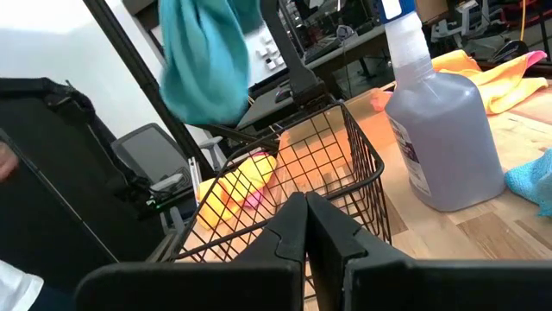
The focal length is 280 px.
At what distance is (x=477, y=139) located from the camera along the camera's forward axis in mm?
282

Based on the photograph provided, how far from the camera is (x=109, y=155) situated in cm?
85.5

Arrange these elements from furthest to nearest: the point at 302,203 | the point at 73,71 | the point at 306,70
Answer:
1. the point at 73,71
2. the point at 306,70
3. the point at 302,203

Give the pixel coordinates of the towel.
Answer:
(208, 53)

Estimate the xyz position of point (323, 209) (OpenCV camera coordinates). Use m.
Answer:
(0.014, 0.017, 0.087)

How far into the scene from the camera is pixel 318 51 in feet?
3.882

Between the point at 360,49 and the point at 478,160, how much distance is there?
34.69 inches

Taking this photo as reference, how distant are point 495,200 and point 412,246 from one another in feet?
0.338

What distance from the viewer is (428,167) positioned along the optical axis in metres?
0.303

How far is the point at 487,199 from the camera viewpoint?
0.306 meters

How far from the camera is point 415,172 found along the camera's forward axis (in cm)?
33.2

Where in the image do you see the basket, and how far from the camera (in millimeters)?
(345, 164), 536 millimeters

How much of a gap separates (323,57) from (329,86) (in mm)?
134

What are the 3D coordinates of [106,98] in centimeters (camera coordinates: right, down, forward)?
(-165.8, -55.6, 265.4)

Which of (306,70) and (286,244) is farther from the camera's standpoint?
(306,70)

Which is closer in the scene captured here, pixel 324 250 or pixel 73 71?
pixel 324 250

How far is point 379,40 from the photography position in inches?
40.74

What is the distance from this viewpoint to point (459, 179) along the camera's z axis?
0.977ft

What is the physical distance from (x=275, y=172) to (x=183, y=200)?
37.5 cm
